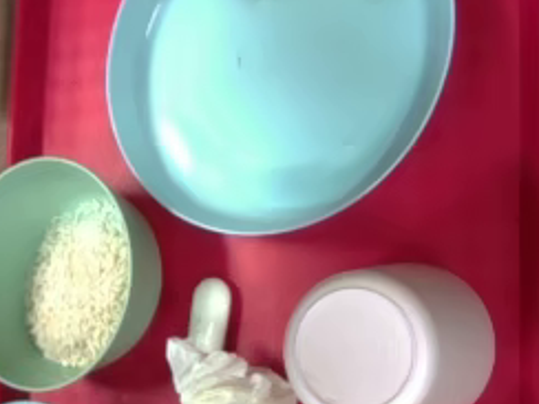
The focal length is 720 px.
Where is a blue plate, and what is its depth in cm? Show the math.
Position in the image: (275, 84)
Edge pixels: (110, 103), (454, 22)
Apparent size = √((454 − 110)² + (103 − 22)²) = 353 px
Real size ≈ 17.9 cm
Depth = focal length × real size ÷ apparent size = 720 × 17.9 ÷ 353 = 36.5 cm
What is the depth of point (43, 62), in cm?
43.5
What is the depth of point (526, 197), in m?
0.31
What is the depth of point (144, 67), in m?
0.39
